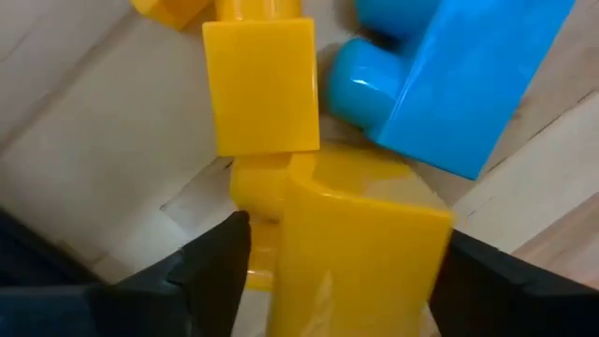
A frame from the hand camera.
Check this for me: is the yellow block at (260, 54) wider than 5 cm? Answer yes or no.
Answer:
No.
In the photo, does the yellow block at (260, 54) lie right or left of the blue block at (431, 93)?
Answer:
Left.
